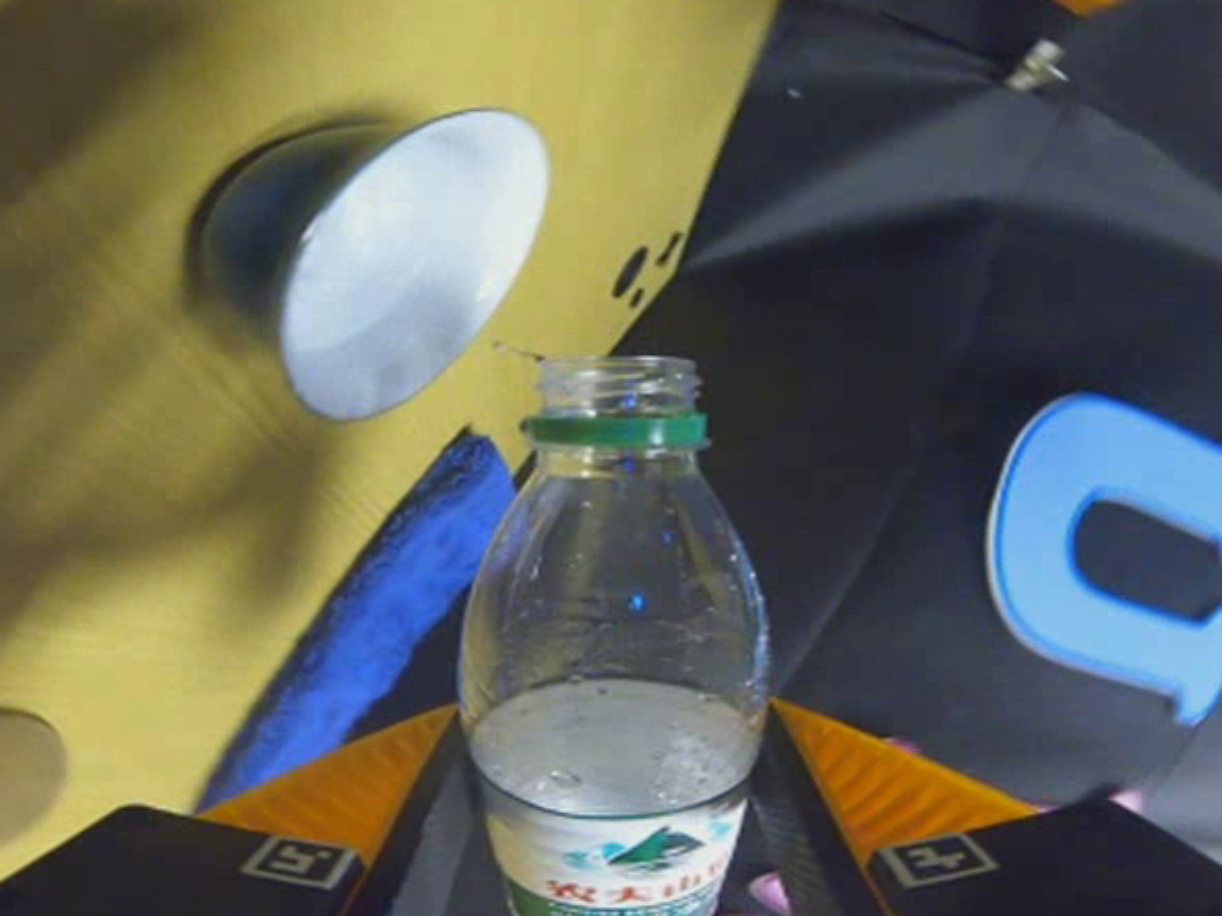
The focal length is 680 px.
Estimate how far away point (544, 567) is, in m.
0.120
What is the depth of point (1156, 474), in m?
0.539
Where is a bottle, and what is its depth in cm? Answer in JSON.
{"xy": [617, 619], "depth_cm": 11.5}
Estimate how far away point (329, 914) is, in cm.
6.5
